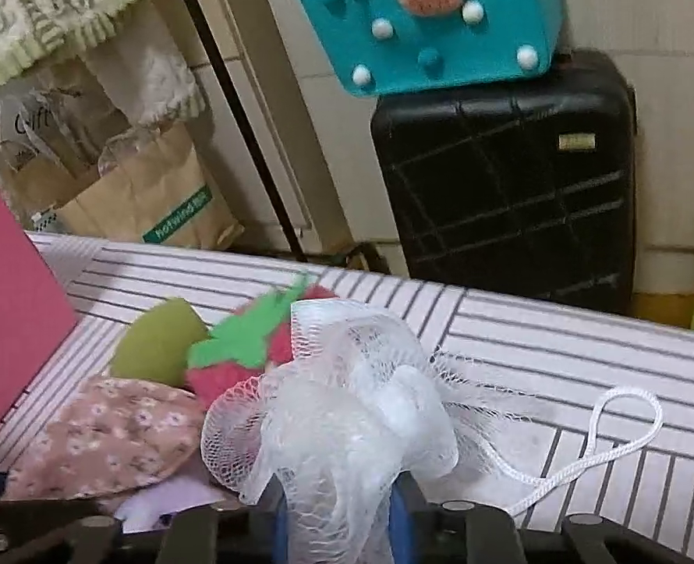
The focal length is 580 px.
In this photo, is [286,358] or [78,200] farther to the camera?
[78,200]

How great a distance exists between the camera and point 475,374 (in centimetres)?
20.2

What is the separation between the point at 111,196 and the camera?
104.6 centimetres

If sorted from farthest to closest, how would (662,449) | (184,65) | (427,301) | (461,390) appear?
(184,65)
(427,301)
(461,390)
(662,449)

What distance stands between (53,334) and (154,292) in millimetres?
62

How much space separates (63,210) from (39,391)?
2.915 ft

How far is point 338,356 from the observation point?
0.522ft

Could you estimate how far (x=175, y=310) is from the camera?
0.721 ft

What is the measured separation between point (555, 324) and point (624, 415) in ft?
0.16

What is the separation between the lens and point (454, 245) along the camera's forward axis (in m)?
0.82

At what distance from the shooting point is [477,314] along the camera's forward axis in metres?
0.23

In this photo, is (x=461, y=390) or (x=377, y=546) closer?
(x=377, y=546)

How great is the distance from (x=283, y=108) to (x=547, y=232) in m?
0.69

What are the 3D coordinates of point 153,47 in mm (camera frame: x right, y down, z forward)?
(-393, -492, 1087)

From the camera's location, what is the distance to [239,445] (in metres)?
0.16

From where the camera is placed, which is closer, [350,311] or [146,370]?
[350,311]

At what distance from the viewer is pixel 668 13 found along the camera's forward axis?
0.68 m

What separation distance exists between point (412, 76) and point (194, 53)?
635 mm

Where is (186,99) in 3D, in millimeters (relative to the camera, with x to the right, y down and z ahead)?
(-339, -398, 1174)

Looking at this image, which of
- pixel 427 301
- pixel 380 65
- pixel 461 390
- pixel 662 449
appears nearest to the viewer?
pixel 662 449

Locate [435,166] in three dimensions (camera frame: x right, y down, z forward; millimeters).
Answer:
(116, -153, 749)

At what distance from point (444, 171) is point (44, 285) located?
568 millimetres

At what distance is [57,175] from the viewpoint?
4.385 feet
